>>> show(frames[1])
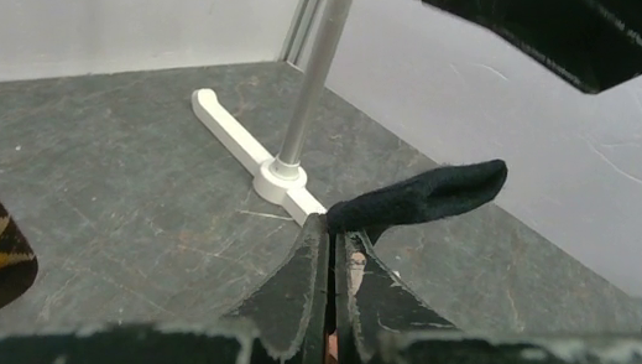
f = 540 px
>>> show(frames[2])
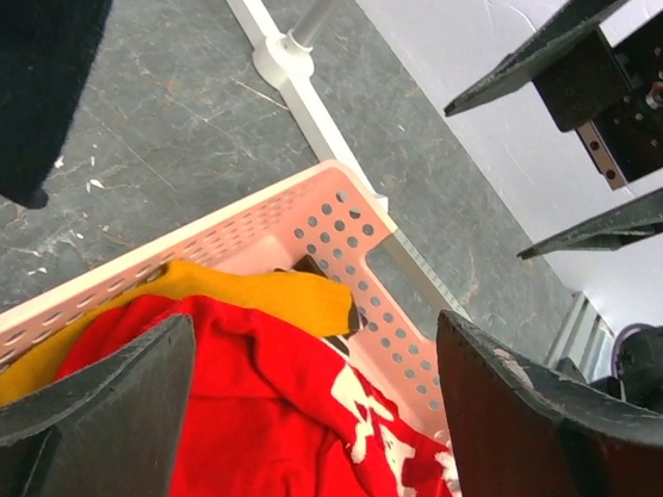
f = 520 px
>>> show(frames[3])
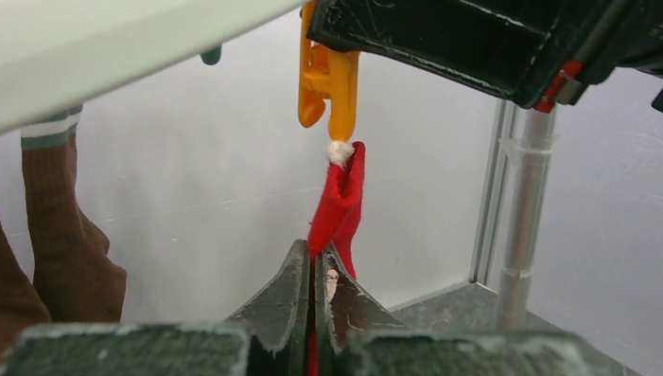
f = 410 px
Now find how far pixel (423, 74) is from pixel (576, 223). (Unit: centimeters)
35
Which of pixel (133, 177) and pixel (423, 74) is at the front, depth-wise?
pixel (133, 177)
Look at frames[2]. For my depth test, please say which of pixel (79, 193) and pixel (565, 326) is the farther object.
pixel (565, 326)
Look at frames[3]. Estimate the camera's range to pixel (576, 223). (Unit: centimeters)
67
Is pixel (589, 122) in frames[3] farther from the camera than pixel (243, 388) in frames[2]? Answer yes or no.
Yes
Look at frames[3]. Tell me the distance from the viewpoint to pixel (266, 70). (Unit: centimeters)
51
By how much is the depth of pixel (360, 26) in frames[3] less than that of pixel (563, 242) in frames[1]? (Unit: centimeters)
66
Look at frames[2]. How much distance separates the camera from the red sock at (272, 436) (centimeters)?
24
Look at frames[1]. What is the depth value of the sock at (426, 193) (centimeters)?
13
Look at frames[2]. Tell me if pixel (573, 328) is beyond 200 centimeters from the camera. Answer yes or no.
No
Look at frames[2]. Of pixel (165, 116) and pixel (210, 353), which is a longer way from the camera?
pixel (165, 116)
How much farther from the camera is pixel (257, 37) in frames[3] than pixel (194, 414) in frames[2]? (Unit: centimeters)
27
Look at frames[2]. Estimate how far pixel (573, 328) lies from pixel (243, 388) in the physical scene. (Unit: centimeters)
59
